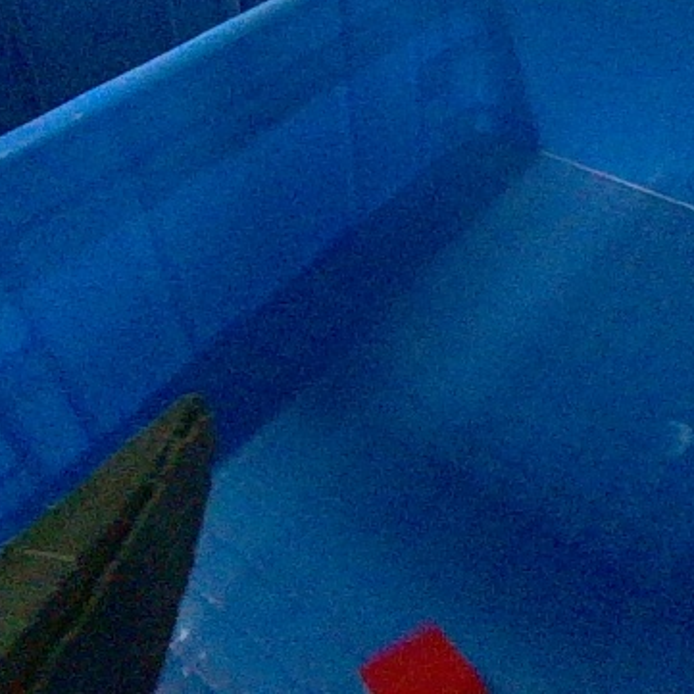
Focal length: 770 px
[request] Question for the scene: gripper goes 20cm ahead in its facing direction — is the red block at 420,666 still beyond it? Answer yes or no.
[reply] no
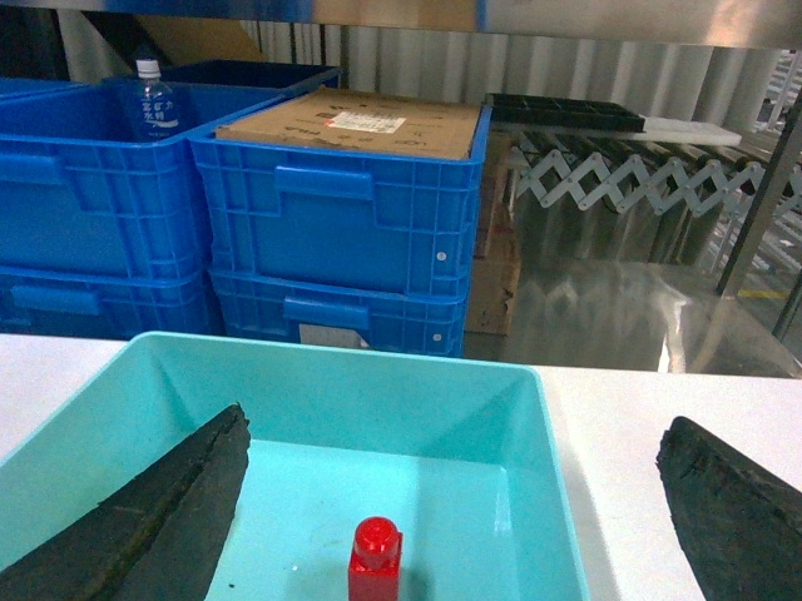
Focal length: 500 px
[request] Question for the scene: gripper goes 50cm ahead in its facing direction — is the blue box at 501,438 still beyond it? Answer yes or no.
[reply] no
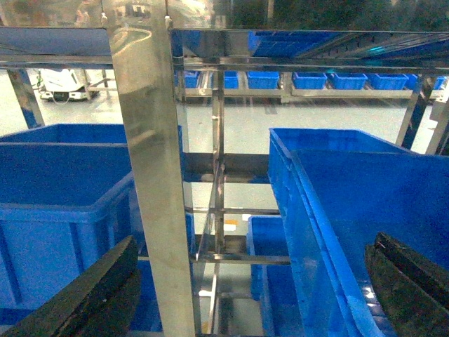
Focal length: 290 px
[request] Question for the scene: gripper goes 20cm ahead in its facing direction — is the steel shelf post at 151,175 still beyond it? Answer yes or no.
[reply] no
